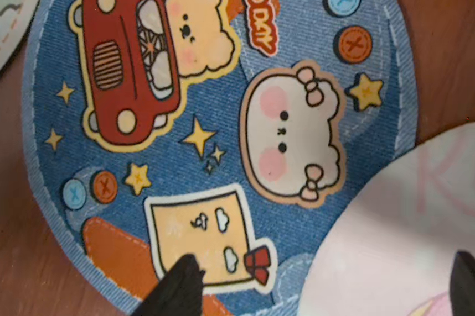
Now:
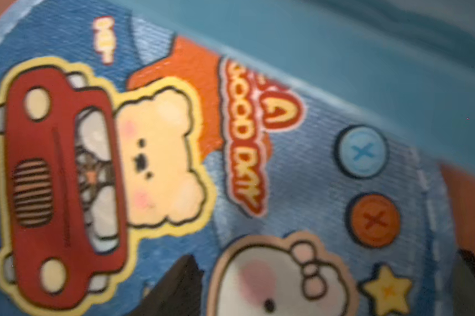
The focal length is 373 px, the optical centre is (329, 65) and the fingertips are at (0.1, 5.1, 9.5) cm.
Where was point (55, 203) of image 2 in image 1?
[125, 70]
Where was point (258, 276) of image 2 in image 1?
[275, 97]
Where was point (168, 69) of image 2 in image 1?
out of view
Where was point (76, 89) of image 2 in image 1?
out of view
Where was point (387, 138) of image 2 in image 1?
out of view
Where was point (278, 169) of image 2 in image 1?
[284, 20]
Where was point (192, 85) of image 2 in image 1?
out of view
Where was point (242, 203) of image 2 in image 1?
[260, 48]
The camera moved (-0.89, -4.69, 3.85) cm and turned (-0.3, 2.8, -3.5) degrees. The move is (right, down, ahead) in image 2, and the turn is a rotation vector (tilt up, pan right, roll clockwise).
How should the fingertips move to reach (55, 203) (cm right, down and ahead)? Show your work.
Match in image 1: (125, 70)
Lens distortion: small
Without the rotation = (125, 70) rotated by (0.3, -2.8, 3.5) degrees = (101, 55)
Parallax in y = 55 - 203 = -148 px
Pixels from centre = 55 - 65 = -10 px
Depth = (focal length * move down - pixels from centre * move ahead) / parallax = (373 * (-4.69) - (-10) * 3.85) / (-148) = (-1749.37 - (-38.5)) / (-148) = -1710.87 / (-148) = 11.6 cm
Right of the camera: about -8.5 cm
Down from the camera: about 4.0 cm
From the fingertips = (right, down, depth) - fingertips = (-8.5, 4.0, 11.6) - (0.1, 5.1, 9.5) = (-8.6, -1.1, 2.1) cm
Between the fingers? no
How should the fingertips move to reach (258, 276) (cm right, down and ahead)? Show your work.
Match in image 1: (275, 97)
Lens distortion: small
Without the rotation = (275, 97) rotated by (0.3, -2.8, 3.5) degrees = (254, 91)
Parallax in y = 91 - 276 = -185 px
Pixels from centre = 91 - 65 = 26 px
Depth = (focal length * move down - pixels from centre * move ahead) / parallax = (373 * (-4.69) - 26 * 3.85) / (-185) = (-1749.37 - 100.1) / (-185) = -1849.47 / (-185) = 10.0 cm
Right of the camera: about -1.9 cm
Down from the camera: about 5.3 cm
From the fingertips = (right, down, depth) - fingertips = (-1.9, 5.3, 10.0) - (0.1, 5.1, 9.5) = (-2.0, 0.2, 0.5) cm
Between the fingers? yes
